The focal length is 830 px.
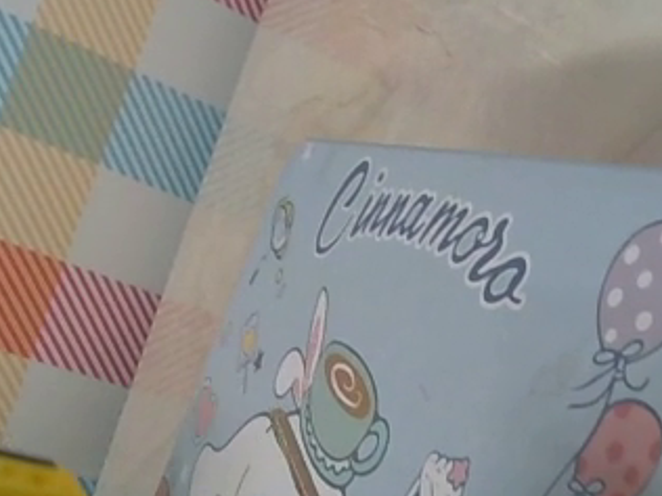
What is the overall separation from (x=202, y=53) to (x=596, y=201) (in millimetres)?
685

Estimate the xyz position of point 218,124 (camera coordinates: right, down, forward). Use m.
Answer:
(-0.101, -0.110, 0.763)

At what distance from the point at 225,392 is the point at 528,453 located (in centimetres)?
11.9

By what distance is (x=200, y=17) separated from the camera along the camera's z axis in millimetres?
756

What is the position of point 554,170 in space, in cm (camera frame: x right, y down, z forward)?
(3.2, -1.1, 12.0)

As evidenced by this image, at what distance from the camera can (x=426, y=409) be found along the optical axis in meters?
0.12

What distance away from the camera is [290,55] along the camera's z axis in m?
0.58

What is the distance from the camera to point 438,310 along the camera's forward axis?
132 millimetres

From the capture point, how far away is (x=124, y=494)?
0.57 metres

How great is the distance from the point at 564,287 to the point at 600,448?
0.93 inches

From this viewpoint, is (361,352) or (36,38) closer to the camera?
(361,352)

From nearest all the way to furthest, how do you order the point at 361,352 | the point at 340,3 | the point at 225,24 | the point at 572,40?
the point at 361,352 → the point at 572,40 → the point at 340,3 → the point at 225,24

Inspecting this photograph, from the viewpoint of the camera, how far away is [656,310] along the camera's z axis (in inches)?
3.61

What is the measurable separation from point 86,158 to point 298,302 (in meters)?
0.57

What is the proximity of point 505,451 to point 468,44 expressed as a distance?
0.26 m

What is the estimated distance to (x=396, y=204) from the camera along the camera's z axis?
159 mm

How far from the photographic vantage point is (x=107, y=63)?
724mm

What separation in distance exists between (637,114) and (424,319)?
0.416ft

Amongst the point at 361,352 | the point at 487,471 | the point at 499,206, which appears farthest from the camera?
the point at 361,352

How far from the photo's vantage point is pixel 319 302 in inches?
6.90

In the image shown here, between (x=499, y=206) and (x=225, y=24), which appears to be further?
(x=225, y=24)

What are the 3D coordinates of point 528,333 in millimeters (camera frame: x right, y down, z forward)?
(27, 12, 110)

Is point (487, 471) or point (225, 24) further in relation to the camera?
point (225, 24)
